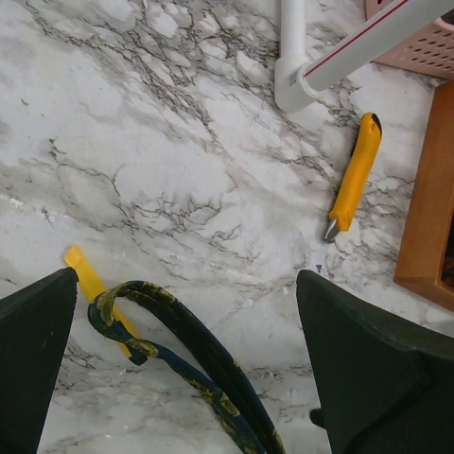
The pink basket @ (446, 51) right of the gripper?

yes

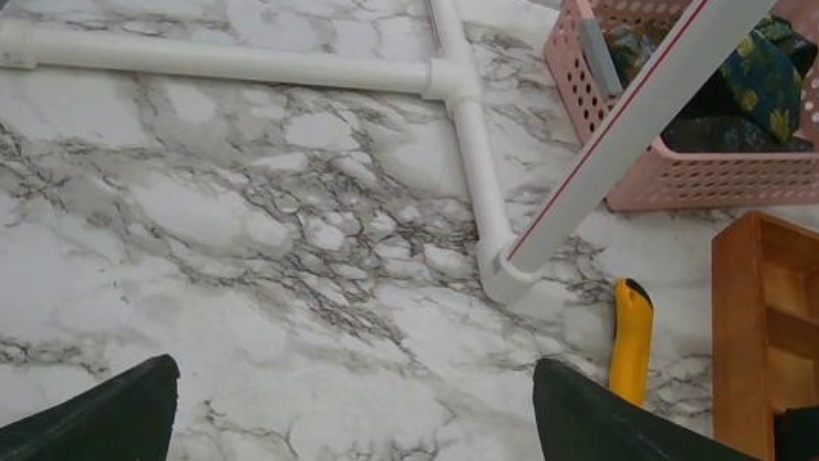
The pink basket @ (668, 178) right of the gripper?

yes

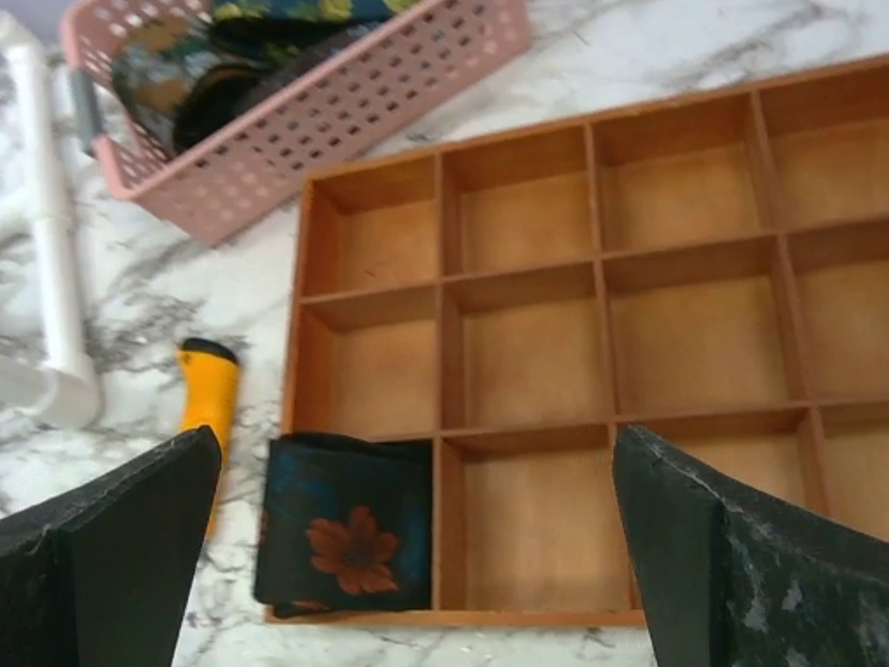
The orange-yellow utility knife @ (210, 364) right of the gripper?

no

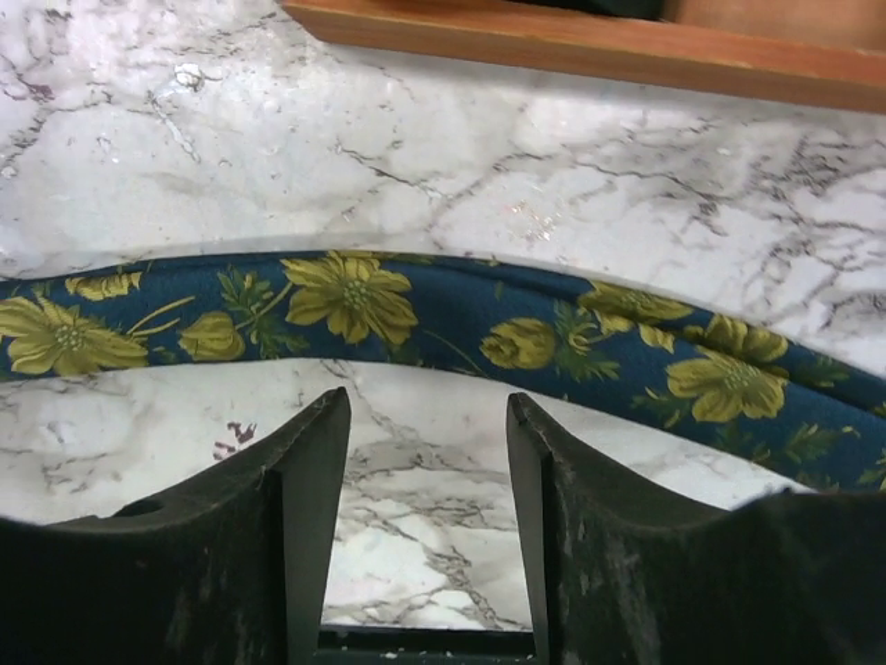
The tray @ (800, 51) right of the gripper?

yes

